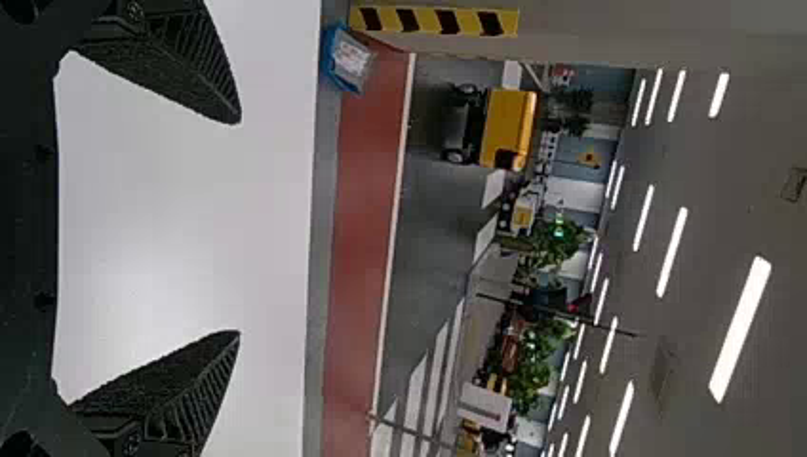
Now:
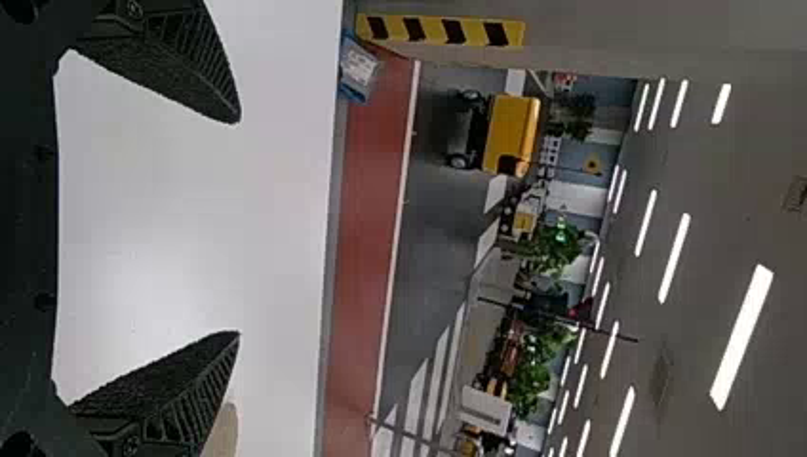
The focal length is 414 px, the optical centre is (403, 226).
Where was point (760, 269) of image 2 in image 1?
[758, 261]
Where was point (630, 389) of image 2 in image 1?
[630, 384]
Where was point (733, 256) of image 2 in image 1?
[732, 247]
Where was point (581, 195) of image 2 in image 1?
[579, 190]
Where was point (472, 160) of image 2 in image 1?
[469, 155]
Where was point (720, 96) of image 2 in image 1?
[717, 87]
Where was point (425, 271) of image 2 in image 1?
[423, 266]
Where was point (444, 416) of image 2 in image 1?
[444, 412]
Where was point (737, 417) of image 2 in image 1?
[736, 411]
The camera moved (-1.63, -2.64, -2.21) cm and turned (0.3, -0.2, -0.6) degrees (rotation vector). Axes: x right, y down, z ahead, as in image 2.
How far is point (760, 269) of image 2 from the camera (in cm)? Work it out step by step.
Match in image 1: (758, 261)
Lens distortion: small
Without the rotation = (758, 261) rotated by (-0.3, 0.2, 0.6) degrees = (760, 267)
Disparity in y = 267 - 269 = -2 px, too small to triangulate
Depth ≈ 324.8 cm
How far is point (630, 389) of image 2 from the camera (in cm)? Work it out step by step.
Match in image 1: (630, 384)
Lens distortion: small
Without the rotation = (630, 384) rotated by (-0.3, 0.2, 0.6) degrees = (631, 389)
Disparity in x = 631 - 630 = 1 px, too small to triangulate
Depth ≈ 625.0 cm
